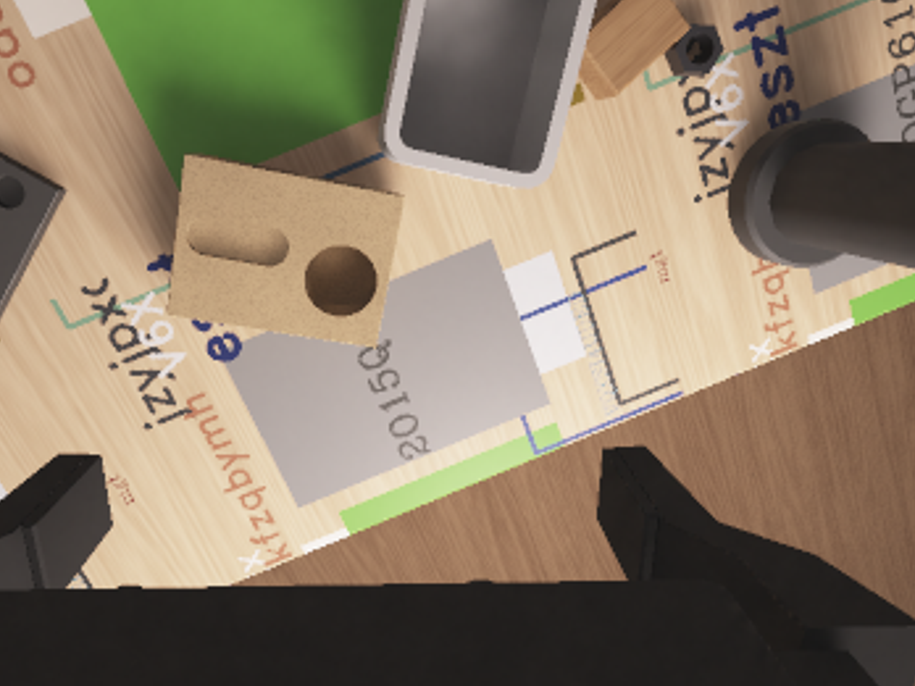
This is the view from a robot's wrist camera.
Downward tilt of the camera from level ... 70°
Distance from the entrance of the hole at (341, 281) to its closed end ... 26 mm
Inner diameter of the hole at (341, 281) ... 40 mm
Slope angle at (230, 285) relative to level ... 0°
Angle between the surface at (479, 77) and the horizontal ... 0°
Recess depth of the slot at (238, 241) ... 4 mm
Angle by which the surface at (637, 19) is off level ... 0°
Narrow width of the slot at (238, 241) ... 21 mm
